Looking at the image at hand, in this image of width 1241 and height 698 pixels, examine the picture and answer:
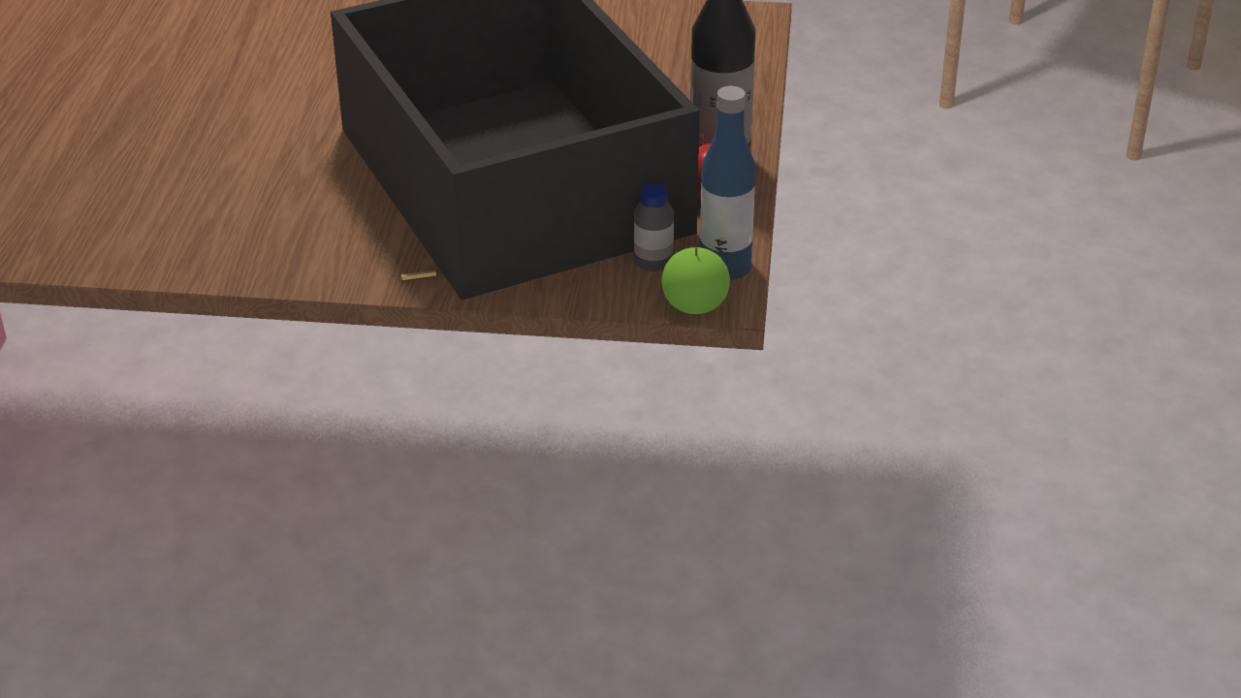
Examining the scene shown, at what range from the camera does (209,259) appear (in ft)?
7.810

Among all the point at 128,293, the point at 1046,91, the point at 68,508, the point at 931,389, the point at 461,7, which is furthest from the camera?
the point at 1046,91

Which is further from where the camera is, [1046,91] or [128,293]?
[1046,91]

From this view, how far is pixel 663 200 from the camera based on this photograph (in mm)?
2312

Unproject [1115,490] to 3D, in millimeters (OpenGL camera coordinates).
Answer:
(760, -217, -3140)

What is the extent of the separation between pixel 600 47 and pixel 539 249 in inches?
12.42

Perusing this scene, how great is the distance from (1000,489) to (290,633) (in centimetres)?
109.5

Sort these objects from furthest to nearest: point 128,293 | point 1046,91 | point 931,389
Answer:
point 1046,91
point 931,389
point 128,293

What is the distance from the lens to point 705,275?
224.9 cm

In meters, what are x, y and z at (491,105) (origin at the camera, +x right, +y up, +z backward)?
(-0.167, 0.315, -2.640)

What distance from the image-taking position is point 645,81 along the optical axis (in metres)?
2.399

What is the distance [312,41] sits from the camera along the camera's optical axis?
9.111ft

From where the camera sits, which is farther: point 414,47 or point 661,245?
point 414,47

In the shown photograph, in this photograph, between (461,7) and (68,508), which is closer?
(461,7)

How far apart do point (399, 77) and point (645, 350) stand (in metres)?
0.962

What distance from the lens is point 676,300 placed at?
226.3 centimetres

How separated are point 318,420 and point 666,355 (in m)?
0.584

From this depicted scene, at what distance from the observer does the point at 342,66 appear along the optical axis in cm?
251.2

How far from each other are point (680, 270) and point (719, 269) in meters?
0.045

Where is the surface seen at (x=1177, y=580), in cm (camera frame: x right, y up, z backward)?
(81.3, -33.8, -298.7)

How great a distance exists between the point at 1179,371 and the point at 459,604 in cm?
126.8

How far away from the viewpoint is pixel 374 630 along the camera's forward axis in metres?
2.914

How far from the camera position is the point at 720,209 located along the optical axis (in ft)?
7.496
